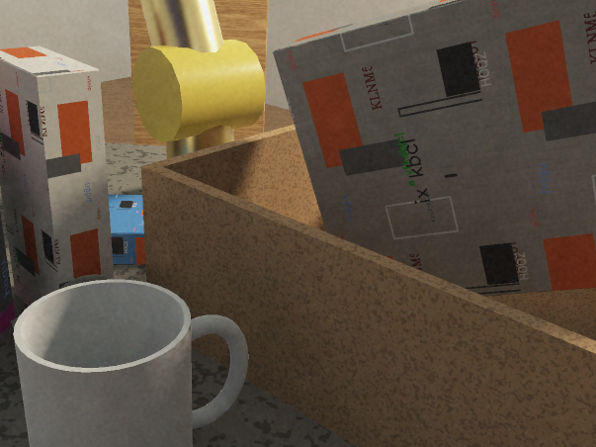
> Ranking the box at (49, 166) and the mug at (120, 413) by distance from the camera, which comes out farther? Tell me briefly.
Farther: the box
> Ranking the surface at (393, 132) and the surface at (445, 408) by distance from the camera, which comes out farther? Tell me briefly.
Farther: the surface at (393, 132)
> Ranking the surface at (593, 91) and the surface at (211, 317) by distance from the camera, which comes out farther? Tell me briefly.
Farther: the surface at (593, 91)
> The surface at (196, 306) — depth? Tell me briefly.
Around 0.464 meters.
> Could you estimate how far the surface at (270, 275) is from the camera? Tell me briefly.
About 0.406 meters from the camera.
